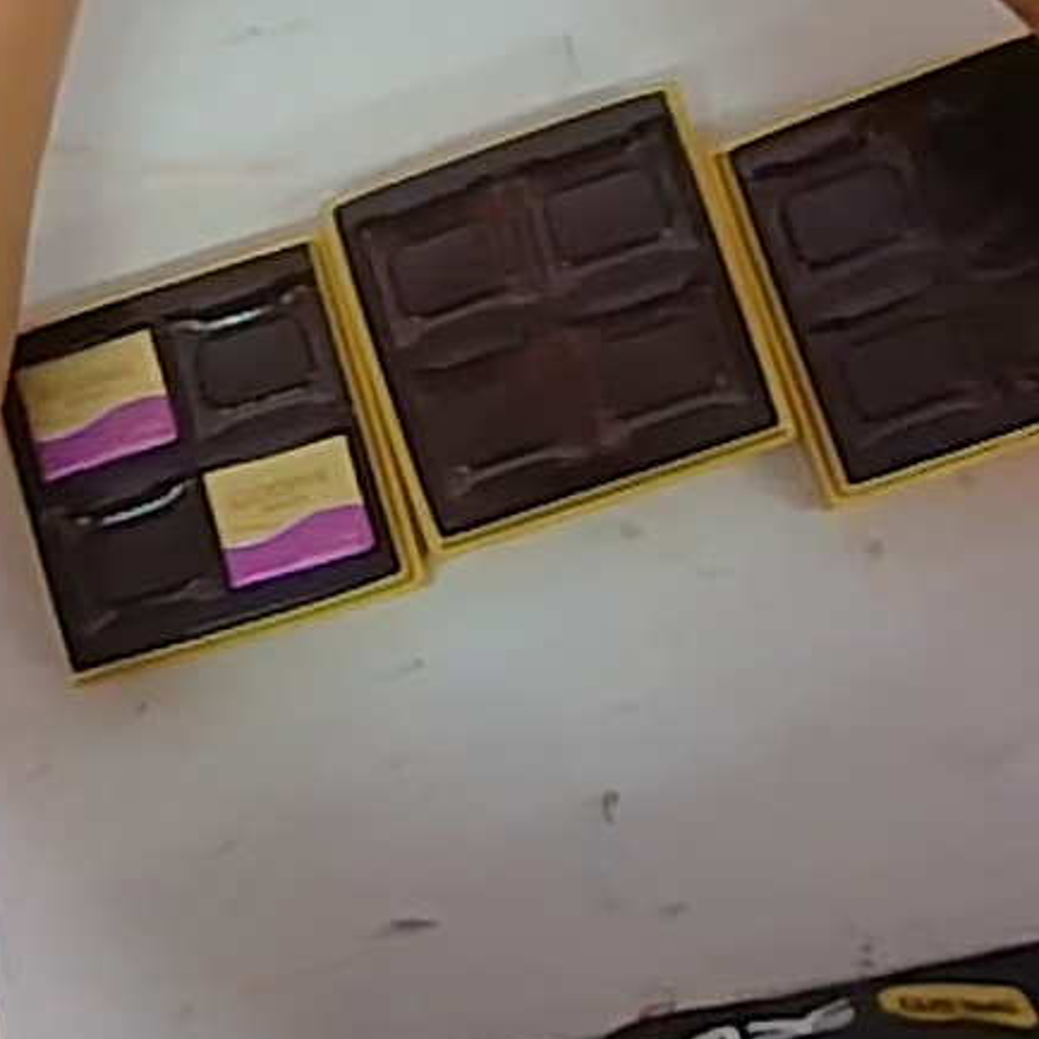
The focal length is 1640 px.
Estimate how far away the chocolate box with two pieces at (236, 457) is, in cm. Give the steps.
Edge pixels: (22, 503), (370, 397)
Physical size ≈ 9.6 cm
Size in the image = √((370 − 22)² + (503 − 397)²) = 364 px
Depth = focal length × physical size ÷ size in the image = 1640 × 9.6 ÷ 364 = 43.3 cm
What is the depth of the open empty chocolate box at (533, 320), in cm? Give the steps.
Edge pixels: (374, 388), (745, 263)
Physical size ≈ 10.2 cm
Size in the image = √((745 − 374)² + (388 − 263)²) = 391 px
Depth = focal length × physical size ÷ size in the image = 1640 × 10.2 ÷ 391 = 42.8 cm
